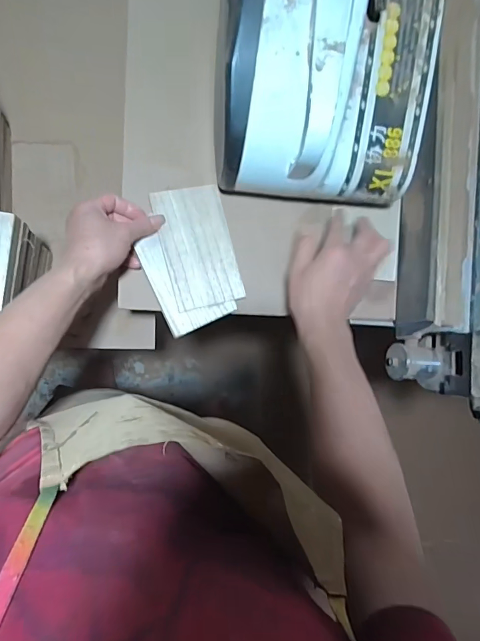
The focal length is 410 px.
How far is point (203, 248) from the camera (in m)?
0.542
